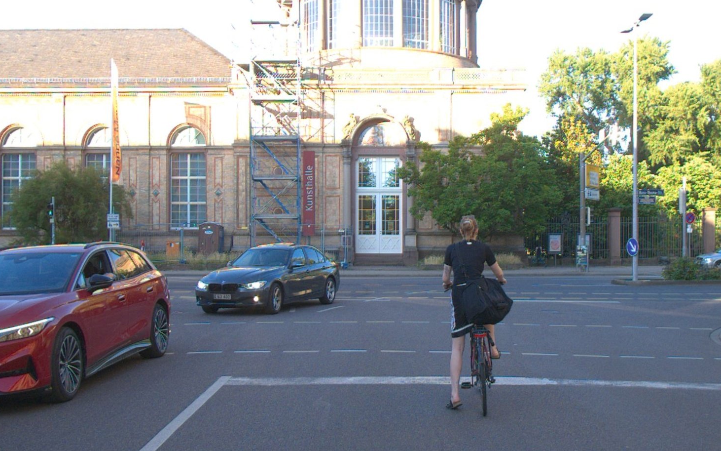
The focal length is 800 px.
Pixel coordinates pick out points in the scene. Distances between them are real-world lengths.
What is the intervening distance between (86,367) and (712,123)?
7611 cm

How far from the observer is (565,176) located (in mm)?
48325

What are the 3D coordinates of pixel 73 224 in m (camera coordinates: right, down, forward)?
(-15.09, -0.04, 42.71)

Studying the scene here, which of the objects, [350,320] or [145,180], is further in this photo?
[145,180]

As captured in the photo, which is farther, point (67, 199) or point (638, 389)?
point (67, 199)

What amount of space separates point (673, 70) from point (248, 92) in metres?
50.5

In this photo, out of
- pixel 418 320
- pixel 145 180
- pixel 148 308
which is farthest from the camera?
pixel 145 180

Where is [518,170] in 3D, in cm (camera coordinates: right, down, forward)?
(798, -265, 3993)

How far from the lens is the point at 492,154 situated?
41.4 meters

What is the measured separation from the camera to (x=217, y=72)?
47.6 m

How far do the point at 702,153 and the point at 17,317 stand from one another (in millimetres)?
73224

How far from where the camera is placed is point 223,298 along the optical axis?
17.1m

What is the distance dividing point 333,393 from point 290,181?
3727cm

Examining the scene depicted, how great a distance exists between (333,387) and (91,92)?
4161cm

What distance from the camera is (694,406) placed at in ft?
24.6

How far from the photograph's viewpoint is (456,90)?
1759 inches

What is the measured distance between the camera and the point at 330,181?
4498 centimetres

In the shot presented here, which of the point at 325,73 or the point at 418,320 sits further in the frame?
the point at 325,73

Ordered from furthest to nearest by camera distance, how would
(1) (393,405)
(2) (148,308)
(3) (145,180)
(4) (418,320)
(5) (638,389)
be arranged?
(3) (145,180) → (4) (418,320) → (2) (148,308) → (5) (638,389) → (1) (393,405)

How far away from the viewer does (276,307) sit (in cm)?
1731

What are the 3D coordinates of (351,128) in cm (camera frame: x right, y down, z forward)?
(-50, -511, 4446)

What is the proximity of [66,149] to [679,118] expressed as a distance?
54651 millimetres

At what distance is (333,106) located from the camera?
45.1 m
